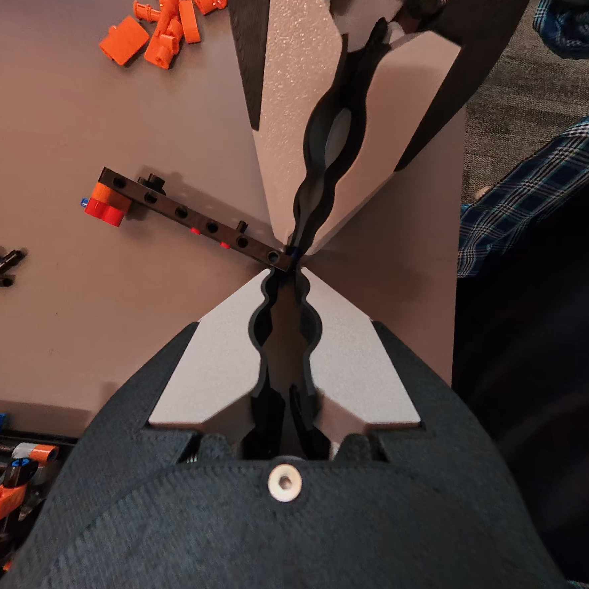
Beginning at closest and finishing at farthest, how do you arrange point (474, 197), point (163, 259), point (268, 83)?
point (268, 83) < point (163, 259) < point (474, 197)

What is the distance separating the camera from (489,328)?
187 mm

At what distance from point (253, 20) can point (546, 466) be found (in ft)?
0.767

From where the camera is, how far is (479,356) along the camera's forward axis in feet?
0.609

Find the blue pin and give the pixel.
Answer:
(294, 253)

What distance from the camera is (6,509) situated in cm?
9.5

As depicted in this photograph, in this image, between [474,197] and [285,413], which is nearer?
[285,413]

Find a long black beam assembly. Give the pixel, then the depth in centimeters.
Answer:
[192,219], 12.8 centimeters

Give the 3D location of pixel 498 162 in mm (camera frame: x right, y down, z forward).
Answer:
(753, -486, 1023)

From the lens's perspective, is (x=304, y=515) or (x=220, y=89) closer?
(x=304, y=515)

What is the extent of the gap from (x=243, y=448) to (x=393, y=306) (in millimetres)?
114

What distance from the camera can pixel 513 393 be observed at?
0.162 m

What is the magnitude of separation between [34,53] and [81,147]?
6.0cm

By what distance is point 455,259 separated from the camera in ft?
0.543

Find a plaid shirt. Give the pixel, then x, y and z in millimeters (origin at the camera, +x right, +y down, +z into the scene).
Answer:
(538, 192), at (156, -65, 178)

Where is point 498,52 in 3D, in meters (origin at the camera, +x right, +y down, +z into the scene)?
(0.067, -0.079, 0.091)

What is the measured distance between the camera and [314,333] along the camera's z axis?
0.100 meters

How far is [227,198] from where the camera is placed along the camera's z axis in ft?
0.508

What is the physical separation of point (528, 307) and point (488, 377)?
50 mm

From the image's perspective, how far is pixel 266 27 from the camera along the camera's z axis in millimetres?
86
